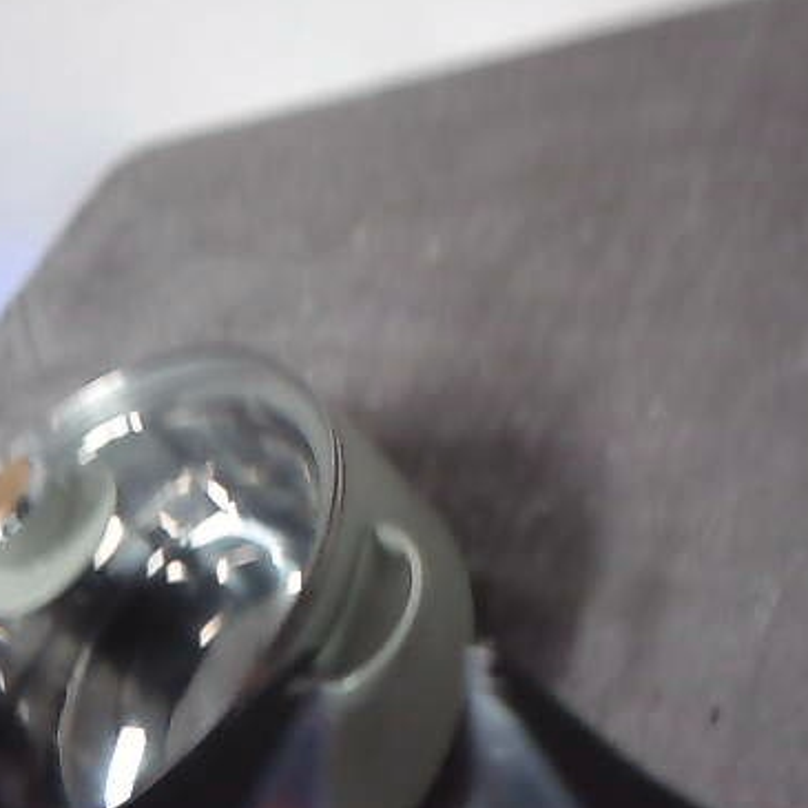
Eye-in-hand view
How far is the lid at pixel (100,603) beyond where the jaws currently end, along the gripper axis? 33 centimeters.
Which way should I jog the tool to line it up with the lid at pixel (100,603), left or right? Left.
